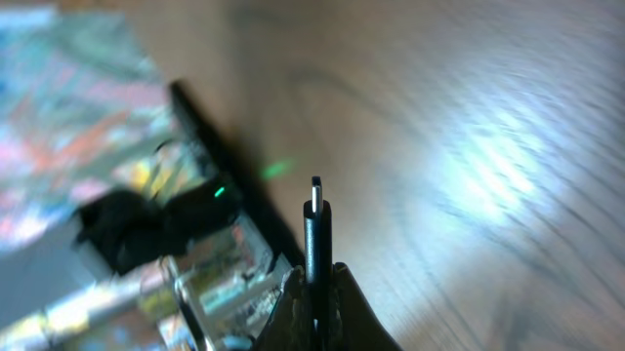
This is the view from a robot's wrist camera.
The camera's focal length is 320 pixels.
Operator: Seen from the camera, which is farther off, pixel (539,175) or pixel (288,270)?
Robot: pixel (288,270)
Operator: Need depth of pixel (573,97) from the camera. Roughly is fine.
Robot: 4 inches
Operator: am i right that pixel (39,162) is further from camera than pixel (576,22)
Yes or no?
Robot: yes
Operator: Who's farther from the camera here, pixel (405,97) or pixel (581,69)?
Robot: pixel (405,97)
